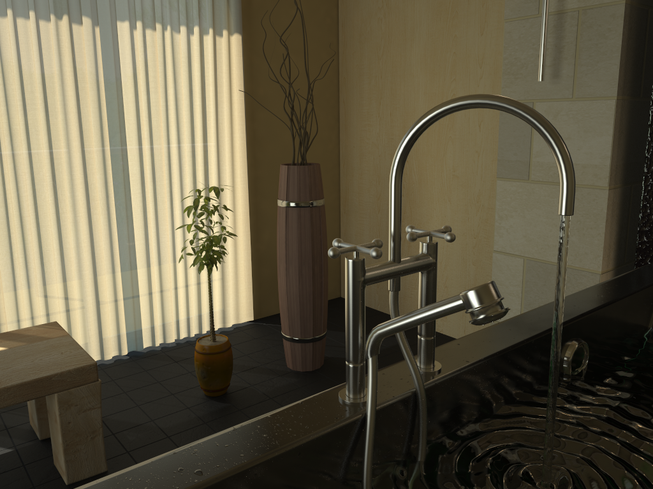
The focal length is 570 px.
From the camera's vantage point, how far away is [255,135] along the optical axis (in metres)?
3.20

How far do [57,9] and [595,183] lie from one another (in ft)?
7.55

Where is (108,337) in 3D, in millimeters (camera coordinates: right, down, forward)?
(-1076, 502, 2785)

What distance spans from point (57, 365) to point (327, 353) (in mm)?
1382

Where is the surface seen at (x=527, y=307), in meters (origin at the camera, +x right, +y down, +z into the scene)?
(0.82, 0.29, 2.31)

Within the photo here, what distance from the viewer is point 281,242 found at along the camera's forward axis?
258 cm

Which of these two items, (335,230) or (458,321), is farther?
(335,230)

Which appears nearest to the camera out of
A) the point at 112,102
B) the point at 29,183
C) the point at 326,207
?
the point at 29,183

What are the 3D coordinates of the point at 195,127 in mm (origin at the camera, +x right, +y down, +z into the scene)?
(-674, -561, 2908)

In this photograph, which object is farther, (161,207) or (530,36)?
(161,207)

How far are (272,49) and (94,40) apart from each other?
0.99m

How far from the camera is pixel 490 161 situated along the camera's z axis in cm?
273

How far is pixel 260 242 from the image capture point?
3327 millimetres

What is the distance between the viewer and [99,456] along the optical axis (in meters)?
1.91

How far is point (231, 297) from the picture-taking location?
127 inches

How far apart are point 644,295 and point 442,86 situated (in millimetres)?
1745

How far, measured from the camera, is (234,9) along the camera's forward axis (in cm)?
296

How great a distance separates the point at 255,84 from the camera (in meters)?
3.15

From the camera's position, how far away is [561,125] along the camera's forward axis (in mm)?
2091

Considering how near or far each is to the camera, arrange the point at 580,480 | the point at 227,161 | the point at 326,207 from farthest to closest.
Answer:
the point at 326,207 → the point at 227,161 → the point at 580,480

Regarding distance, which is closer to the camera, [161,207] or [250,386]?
[250,386]

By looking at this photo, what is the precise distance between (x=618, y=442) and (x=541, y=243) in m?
1.36

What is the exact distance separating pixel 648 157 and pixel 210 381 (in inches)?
73.6
